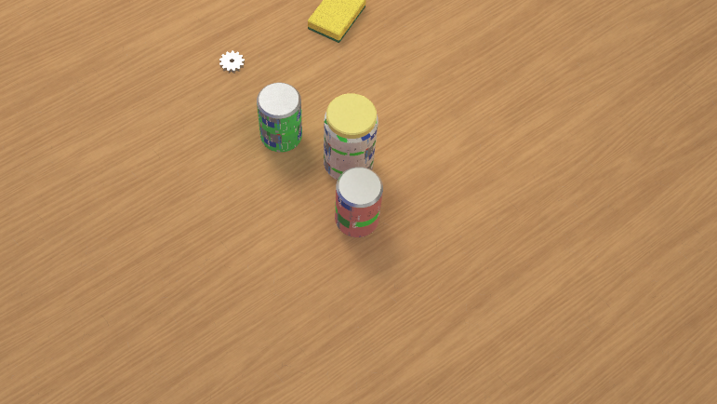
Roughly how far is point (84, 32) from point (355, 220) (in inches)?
26.39

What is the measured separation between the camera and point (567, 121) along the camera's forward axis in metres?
1.502

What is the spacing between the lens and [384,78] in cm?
153.2

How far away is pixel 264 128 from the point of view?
1392mm

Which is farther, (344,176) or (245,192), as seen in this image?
(245,192)

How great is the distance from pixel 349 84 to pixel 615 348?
2.140 ft

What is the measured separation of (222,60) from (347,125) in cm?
35.5

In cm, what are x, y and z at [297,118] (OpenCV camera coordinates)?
(-10.3, -13.9, 137.7)

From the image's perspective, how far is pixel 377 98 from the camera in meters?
1.509

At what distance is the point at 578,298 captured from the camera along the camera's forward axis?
1.332m

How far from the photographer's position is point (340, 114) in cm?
130.8

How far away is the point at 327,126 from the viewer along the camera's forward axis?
1315mm

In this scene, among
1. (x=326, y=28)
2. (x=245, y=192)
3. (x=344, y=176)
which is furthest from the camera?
(x=326, y=28)

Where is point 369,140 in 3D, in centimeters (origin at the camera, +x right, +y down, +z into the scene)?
(1.8, -9.9, 132.0)

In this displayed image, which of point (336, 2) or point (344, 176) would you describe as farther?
point (336, 2)

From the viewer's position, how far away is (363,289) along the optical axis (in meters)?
1.322

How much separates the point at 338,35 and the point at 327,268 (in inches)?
18.55

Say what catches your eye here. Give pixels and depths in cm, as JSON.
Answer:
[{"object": "gear", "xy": [231, 65], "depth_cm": 152.0}, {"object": "can", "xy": [358, 201], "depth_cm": 127.5}, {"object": "jar", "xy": [349, 134], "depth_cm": 129.2}]
